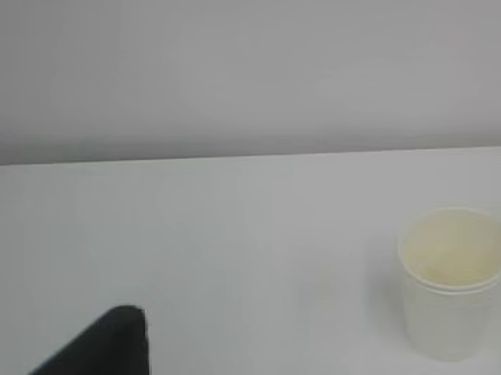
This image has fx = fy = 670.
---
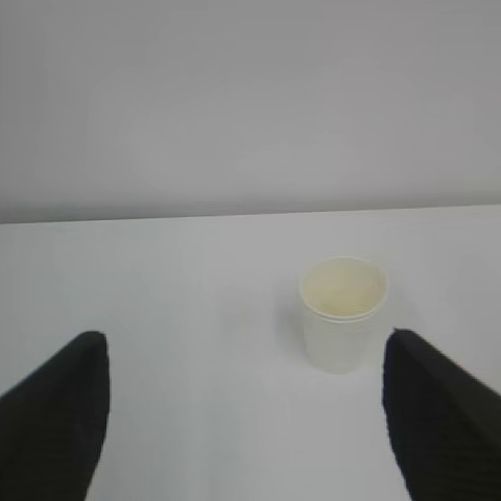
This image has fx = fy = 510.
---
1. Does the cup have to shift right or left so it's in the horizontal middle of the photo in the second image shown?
Left.
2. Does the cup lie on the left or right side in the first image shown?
Right.
